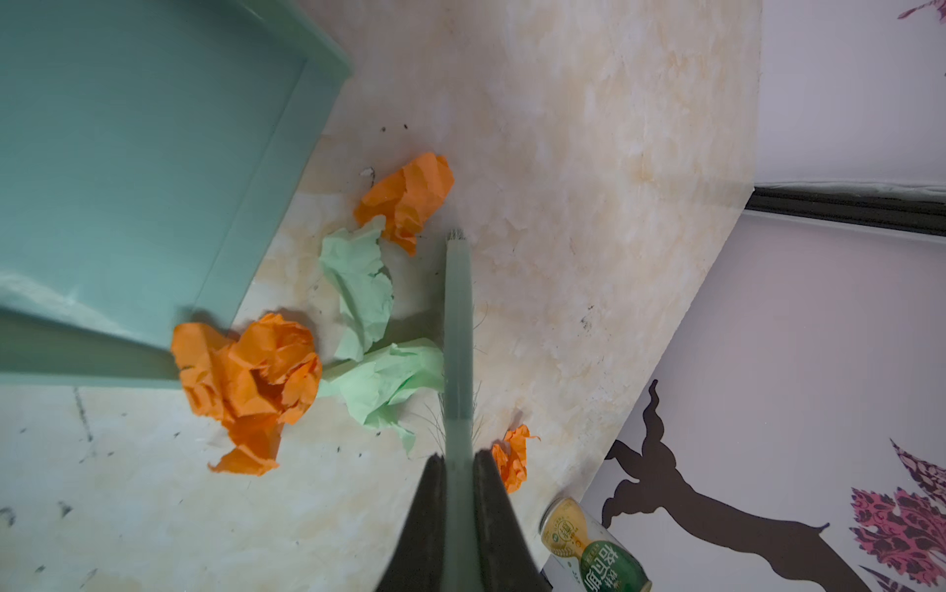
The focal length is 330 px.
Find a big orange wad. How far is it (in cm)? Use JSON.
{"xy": [245, 373], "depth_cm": 14.7}
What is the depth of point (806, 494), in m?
0.425
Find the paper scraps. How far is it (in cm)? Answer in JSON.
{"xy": [358, 287], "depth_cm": 17.6}
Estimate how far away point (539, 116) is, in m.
0.224
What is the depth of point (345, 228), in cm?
16.8
